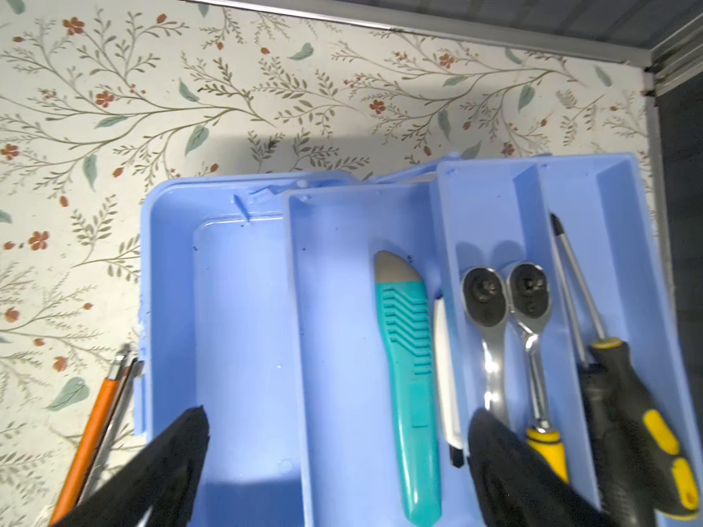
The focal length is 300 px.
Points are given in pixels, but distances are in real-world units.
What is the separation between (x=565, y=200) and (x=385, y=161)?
0.509 feet

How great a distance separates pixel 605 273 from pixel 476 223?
0.286 ft

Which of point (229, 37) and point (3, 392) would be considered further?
point (229, 37)

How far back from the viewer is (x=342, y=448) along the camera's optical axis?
0.188 meters

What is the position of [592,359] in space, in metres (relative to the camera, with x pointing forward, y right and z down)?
(0.175, 0.136, 0.050)

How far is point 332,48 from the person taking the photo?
0.300 metres

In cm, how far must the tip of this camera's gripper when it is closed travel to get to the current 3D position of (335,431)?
10.6

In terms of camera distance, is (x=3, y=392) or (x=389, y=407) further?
(x=3, y=392)

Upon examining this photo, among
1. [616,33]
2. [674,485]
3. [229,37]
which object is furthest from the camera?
[616,33]

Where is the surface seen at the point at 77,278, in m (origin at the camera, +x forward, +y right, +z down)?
(0.244, -0.237, 0.012)

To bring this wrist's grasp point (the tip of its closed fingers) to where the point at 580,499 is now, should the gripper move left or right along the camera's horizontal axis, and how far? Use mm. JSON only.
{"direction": "right", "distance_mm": 51}

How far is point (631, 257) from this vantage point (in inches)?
7.22

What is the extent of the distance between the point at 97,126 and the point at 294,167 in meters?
0.183

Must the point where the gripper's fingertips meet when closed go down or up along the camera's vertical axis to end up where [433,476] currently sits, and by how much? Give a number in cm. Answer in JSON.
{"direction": "down", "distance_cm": 7.1}

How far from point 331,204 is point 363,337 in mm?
86

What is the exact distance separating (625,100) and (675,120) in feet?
0.339

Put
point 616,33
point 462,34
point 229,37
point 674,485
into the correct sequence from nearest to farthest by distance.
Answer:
point 674,485 → point 229,37 → point 462,34 → point 616,33

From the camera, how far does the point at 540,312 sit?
16.5cm

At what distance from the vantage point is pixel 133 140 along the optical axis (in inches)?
10.33

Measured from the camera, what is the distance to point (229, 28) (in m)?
0.287

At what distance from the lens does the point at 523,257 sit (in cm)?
18.5

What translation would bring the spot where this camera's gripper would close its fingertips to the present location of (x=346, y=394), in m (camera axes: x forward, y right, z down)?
(0.097, 0.001, 0.030)

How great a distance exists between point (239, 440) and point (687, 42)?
622 mm

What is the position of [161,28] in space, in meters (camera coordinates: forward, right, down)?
(0.277, -0.187, -0.216)

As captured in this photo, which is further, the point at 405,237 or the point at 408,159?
the point at 408,159

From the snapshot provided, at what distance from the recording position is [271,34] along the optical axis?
29.2 cm

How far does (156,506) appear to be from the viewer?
7.1cm
